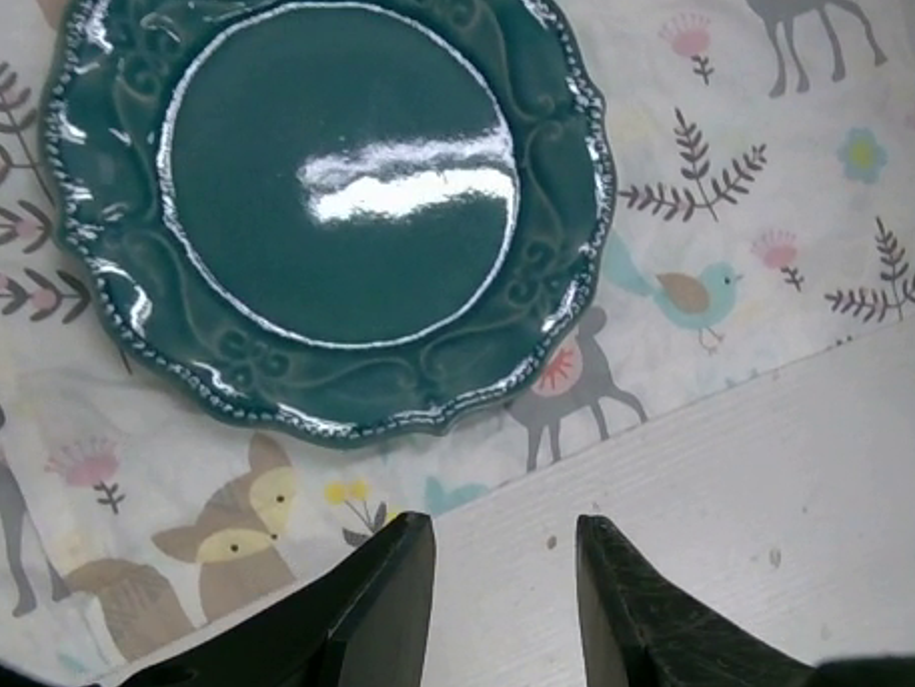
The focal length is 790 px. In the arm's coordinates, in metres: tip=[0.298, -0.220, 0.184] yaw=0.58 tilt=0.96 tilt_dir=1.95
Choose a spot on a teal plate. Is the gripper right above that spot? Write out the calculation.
Teal plate: at (331, 163)
Where the gripper would land: (402, 502)
Offset right in the picture ≈ -0.029 m
Offset up in the picture ≈ 0.129 m
Picture right, in the arm's axes = (cos(yaw), sin(yaw)) = (cos(0.58), sin(0.58)) = (0.836, 0.548)
Picture up, in the arm's axes = (-sin(yaw), cos(yaw)) = (-0.548, 0.836)
Move = offset right * picture right + offset up * picture up = -0.029 * (0.836, 0.548) + 0.129 * (-0.548, 0.836) = (-0.095, 0.092) m
Target = tip + move = (0.298, -0.220) + (-0.095, 0.092) = (0.203, -0.128) m
Length of the move = sqrt((-0.095)^2 + 0.092^2) = 0.132 m
Lined up (within 0.02 m)? 0.132 >= 0.02, so no
